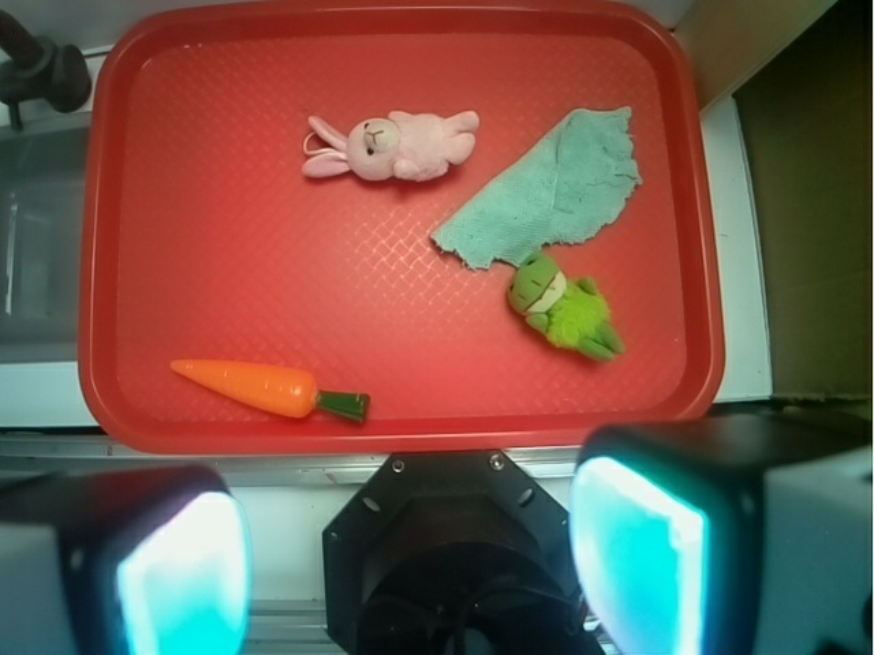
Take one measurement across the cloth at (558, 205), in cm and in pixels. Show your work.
True size ≈ 6.9 cm
Edges: (519, 160), (588, 239)
Apparent size = √((588 - 519)² + (239 - 160)²) = 105 px
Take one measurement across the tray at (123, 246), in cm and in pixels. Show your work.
True size ≈ 40.9 cm
Edges: (85, 227), (712, 227)
Apparent size = 712 - 85 = 627 px
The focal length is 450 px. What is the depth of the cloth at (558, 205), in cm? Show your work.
Distance from the camera = focal length · true size / apparent size = 450 · 6.9 / 105 = 29.6 cm
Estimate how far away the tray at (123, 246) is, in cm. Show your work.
Distance from the camera = focal length · true size / apparent size = 450 · 40.9 / 627 = 29.4 cm
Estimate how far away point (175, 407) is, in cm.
28.3
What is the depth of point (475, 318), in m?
0.292
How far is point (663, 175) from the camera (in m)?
0.301
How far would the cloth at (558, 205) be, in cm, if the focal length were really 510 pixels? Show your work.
Distance from the camera = focal length · true size / apparent size = 510 · 6.9 / 105 = 33.5 cm
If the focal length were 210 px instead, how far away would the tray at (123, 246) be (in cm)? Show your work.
Distance from the camera = focal length · true size / apparent size = 210 · 40.9 / 627 = 13.7 cm
